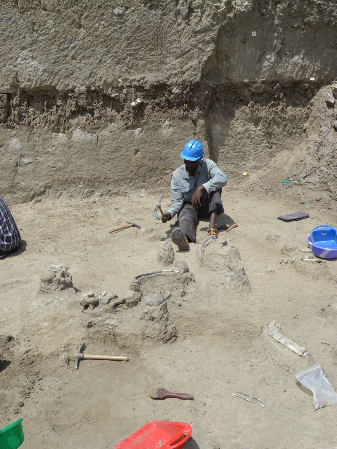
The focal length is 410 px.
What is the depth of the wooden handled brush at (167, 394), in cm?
259.2
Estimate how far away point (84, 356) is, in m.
2.912
